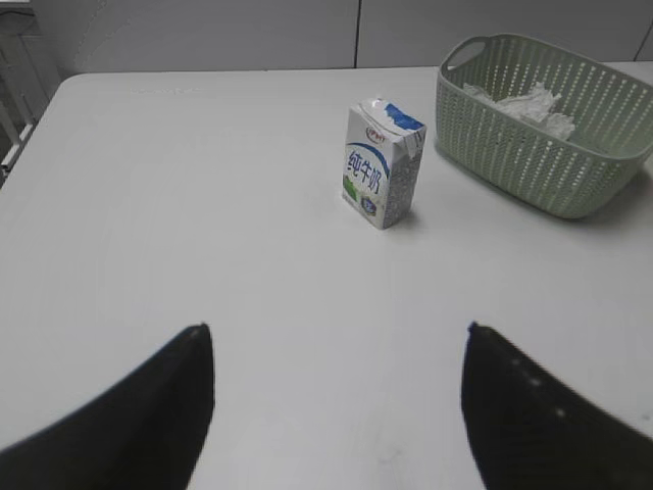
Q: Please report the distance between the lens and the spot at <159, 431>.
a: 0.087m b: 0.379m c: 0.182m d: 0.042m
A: a
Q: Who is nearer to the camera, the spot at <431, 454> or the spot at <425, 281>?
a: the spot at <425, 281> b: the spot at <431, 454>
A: b
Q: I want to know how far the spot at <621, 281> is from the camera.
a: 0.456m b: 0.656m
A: a
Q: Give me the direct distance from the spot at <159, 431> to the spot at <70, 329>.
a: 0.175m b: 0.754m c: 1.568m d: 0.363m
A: d
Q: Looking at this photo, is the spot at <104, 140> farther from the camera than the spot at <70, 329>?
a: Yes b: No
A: a
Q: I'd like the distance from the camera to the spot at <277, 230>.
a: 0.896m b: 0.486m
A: b
